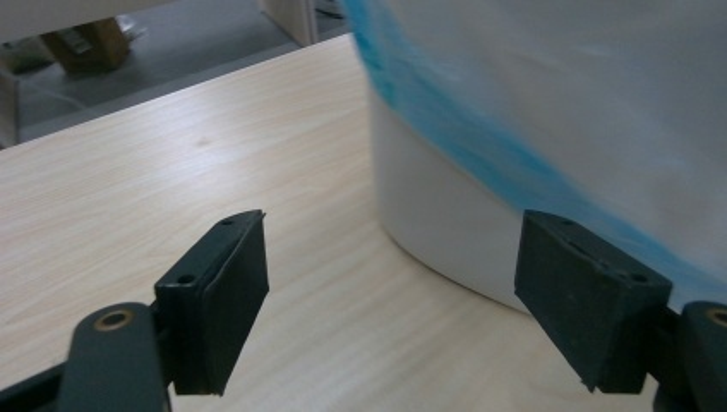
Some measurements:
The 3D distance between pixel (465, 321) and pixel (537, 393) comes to 1.7 inches.
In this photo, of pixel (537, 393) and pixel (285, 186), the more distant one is pixel (285, 186).
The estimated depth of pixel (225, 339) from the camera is 2.9 inches.
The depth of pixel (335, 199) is 9.5 inches.
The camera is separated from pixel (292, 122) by 11.5 inches.
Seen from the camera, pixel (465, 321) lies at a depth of 7.3 inches.
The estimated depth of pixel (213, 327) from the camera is 2.7 inches.
